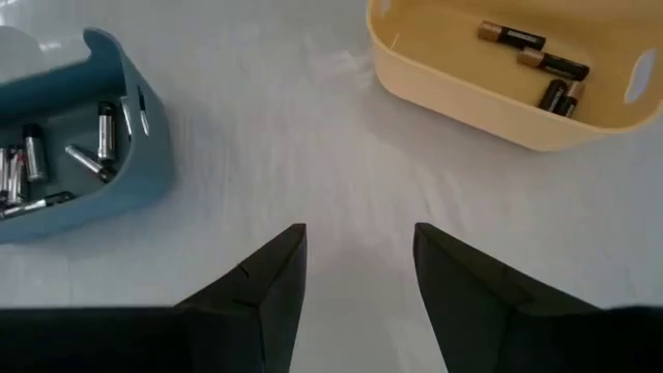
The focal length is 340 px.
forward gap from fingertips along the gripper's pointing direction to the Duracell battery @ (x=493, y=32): 0.160m.
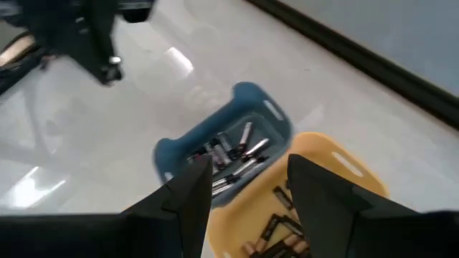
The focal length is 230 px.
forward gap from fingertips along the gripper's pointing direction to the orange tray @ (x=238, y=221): 0.116m.
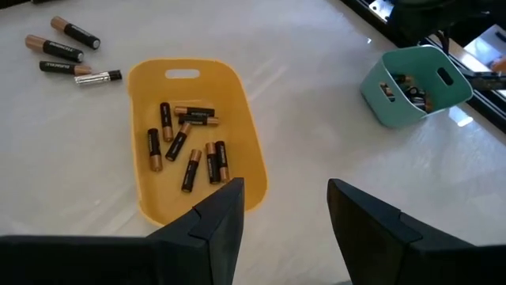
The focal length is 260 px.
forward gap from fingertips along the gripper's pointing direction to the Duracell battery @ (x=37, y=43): 0.181m.
